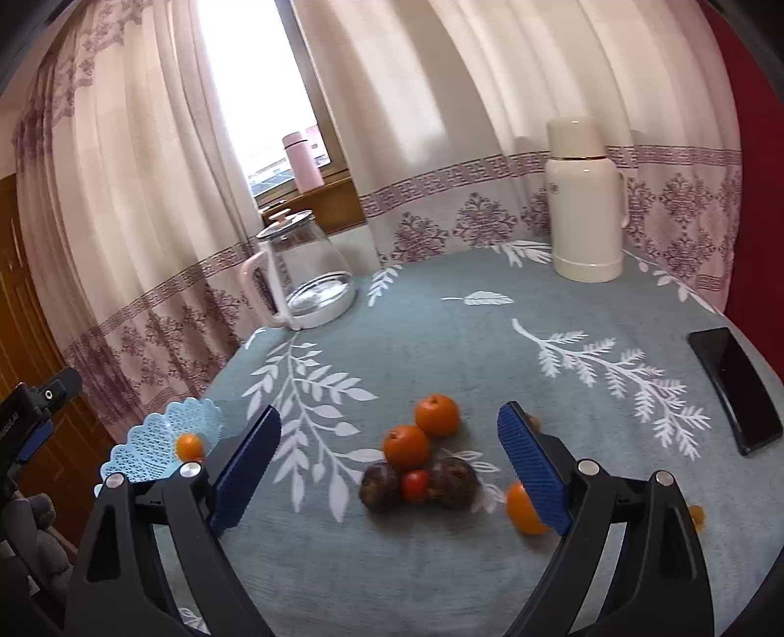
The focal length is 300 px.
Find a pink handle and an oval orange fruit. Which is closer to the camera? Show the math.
Pink handle: at (254, 264), depth ≈ 45.6 cm
Oval orange fruit: at (436, 414), depth ≈ 24.8 cm
Comparison: 24.8 < 45.6
Closer: oval orange fruit
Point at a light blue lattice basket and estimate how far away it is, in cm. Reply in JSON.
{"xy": [148, 456], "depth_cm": 28.9}
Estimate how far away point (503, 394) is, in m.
0.273
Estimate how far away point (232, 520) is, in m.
0.065
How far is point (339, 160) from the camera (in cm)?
74.3
